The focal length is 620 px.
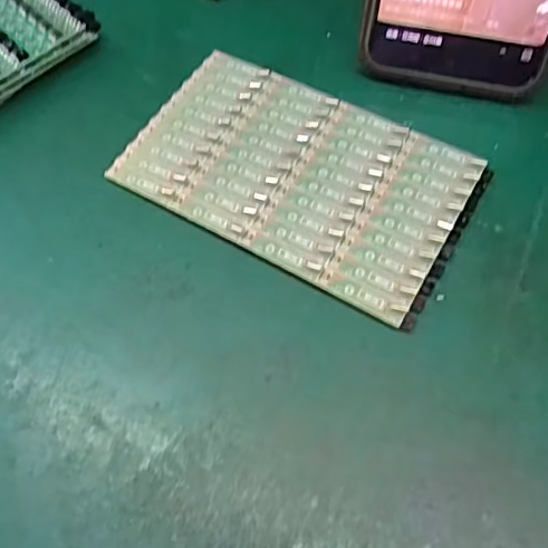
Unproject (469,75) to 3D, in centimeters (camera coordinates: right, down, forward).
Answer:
(8.1, -8.2, 25.6)

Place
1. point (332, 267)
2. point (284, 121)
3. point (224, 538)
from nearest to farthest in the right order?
point (224, 538) < point (332, 267) < point (284, 121)

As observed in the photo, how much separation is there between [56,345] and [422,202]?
0.142m

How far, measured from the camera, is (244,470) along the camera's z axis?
0.195 meters

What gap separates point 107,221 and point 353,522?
136 millimetres

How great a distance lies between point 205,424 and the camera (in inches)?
7.92

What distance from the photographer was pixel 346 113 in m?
0.255

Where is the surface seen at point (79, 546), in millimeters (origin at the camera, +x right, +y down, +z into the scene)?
(-57, 79, 185)

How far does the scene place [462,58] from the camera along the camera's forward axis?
0.253m

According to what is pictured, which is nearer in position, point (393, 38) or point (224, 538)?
point (224, 538)

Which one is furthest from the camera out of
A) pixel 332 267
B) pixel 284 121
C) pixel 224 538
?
pixel 284 121

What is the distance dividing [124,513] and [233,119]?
153 mm

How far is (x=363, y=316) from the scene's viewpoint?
0.216 metres

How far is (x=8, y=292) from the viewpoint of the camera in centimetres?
22.4

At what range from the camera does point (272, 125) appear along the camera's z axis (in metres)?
0.252

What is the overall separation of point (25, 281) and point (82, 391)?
49mm

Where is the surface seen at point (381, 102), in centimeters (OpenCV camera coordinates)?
(4.6, -7.3, 26.4)

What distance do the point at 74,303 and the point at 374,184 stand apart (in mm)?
120

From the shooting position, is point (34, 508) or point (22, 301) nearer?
point (34, 508)

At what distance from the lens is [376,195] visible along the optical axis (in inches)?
9.26

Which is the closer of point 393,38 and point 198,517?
point 198,517

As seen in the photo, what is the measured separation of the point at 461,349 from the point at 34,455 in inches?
5.61

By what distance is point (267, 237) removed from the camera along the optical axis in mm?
228
